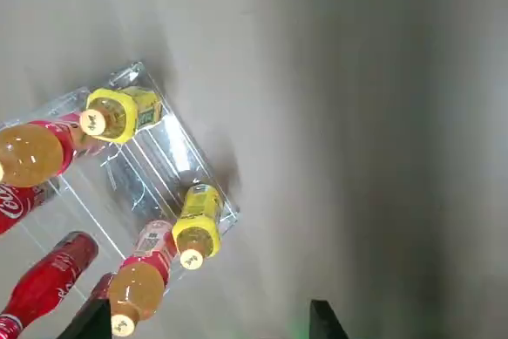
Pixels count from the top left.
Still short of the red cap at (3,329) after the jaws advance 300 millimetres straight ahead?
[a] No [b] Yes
a
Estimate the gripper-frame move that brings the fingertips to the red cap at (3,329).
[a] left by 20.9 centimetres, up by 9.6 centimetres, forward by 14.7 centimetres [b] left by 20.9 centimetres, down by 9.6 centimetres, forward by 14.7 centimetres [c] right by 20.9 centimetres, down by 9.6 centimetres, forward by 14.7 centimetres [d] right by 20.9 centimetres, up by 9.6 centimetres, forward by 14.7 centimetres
b
